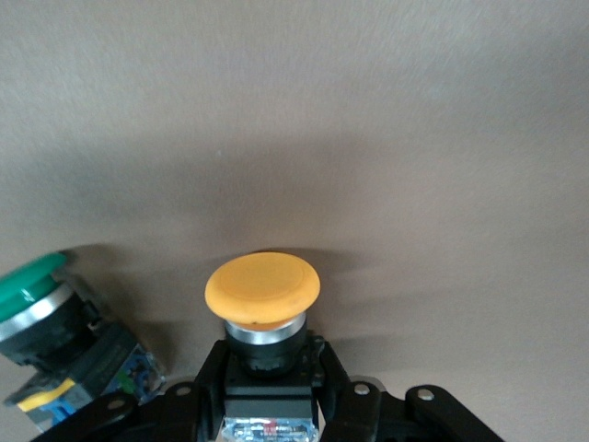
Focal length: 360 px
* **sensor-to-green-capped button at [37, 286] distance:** 12.6 cm.
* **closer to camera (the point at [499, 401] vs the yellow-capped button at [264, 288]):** The yellow-capped button at [264, 288].
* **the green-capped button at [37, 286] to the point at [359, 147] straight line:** 12.5 cm.
